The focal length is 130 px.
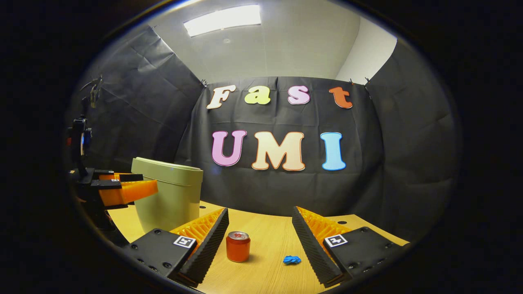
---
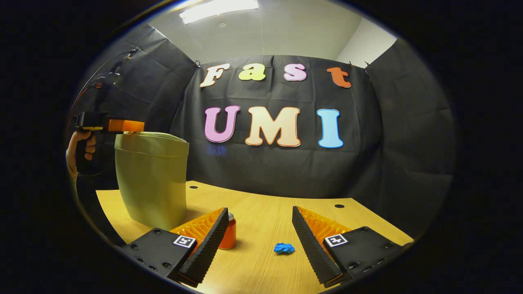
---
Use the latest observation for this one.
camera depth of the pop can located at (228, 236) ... 10.0 inches
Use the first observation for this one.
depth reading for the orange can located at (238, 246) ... 10.1 inches
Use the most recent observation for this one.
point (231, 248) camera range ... 10.4 inches
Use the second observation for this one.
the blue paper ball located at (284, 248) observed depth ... 10.0 inches
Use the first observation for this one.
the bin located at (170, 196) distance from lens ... 9.7 inches
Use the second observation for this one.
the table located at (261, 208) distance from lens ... 22.2 inches
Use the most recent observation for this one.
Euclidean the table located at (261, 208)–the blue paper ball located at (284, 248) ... 12.4 inches
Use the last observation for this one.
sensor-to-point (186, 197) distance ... 22.7 inches
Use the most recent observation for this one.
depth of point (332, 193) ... 27.6 inches
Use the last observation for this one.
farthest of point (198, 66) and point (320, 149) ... point (198, 66)
